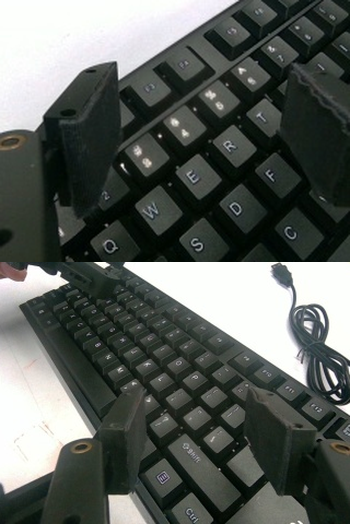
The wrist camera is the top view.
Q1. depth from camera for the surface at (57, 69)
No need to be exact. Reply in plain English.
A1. Maybe 16 centimetres.

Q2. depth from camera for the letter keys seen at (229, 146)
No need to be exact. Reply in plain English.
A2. Maybe 12 centimetres.

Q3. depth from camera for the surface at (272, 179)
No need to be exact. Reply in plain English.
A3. Maybe 12 centimetres.

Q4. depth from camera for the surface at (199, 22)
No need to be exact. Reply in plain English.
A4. Maybe 17 centimetres.

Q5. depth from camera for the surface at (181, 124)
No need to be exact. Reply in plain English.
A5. Maybe 13 centimetres.

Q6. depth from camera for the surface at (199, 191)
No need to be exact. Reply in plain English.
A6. Maybe 12 centimetres.

